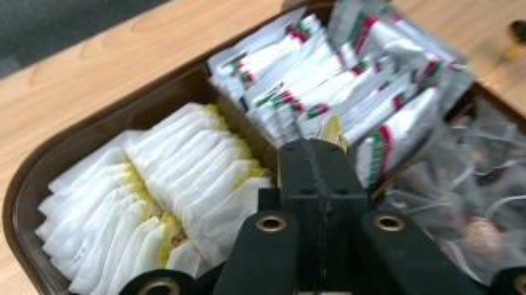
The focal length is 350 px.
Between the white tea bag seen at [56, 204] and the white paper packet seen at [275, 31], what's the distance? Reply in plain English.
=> The distance is about 167 millimeters.
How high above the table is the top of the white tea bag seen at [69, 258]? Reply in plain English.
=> It reaches 42 millimeters.
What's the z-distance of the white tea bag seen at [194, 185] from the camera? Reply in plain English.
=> Roughly 192 millimeters.
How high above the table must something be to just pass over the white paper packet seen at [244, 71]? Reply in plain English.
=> It reaches 61 millimeters.
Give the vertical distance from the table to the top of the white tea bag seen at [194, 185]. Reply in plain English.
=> Its top is 42 millimeters up.
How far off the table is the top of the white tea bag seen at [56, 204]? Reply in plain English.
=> Its top is 45 millimeters up.
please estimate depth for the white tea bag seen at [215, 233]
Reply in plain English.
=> Roughly 192 millimeters.
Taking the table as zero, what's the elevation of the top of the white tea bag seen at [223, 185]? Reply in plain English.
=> It reaches 40 millimeters.
